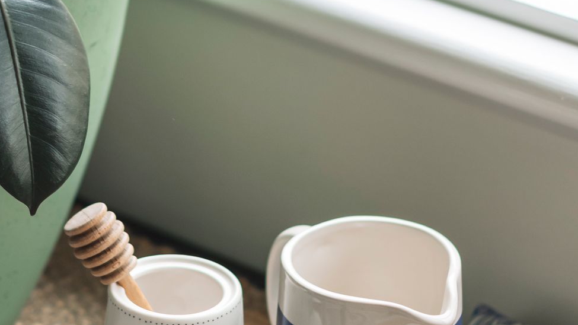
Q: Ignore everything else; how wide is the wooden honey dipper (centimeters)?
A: I'd estimate 2.6cm.
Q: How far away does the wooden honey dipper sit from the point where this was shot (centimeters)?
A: 98.6cm, roughly.
